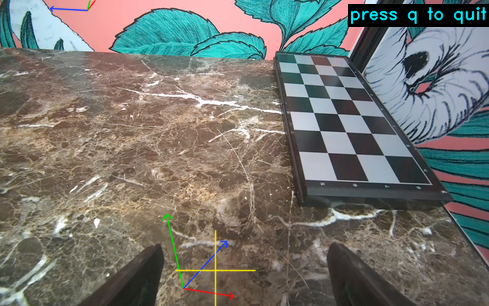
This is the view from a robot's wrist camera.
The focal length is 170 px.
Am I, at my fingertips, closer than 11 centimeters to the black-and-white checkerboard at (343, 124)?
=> nope
